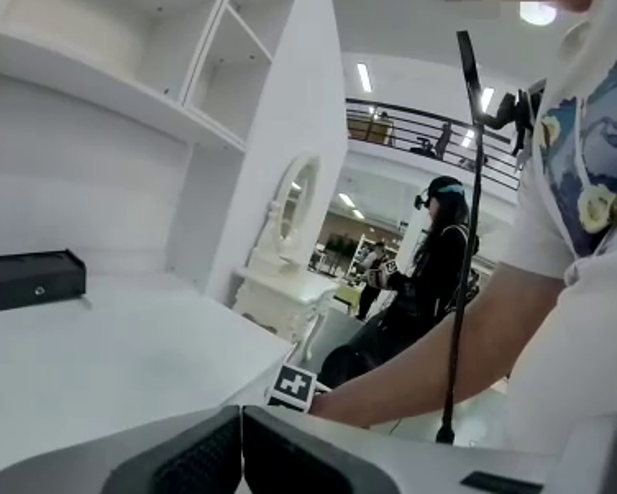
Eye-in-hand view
Given 280 inches, is the point at (366, 122) nearer the camera than that?
[A] Yes [B] No
A
Would the point at (240, 230) be farther from the viewpoint than the point at (105, 347)?
[A] Yes [B] No
A
how far away is the point at (350, 224) from the camera in this shot
[A] 188.0 inches [B] 91.6 inches [C] 44.6 inches [D] 21.7 inches
A
How far from the camera would you say the point at (227, 335) is?
[A] 219.2 inches [B] 23.0 inches [C] 48.8 inches [D] 103.5 inches
B
Camera-to-point at (114, 360) range?
[A] 6.3 inches [B] 12.5 inches
B
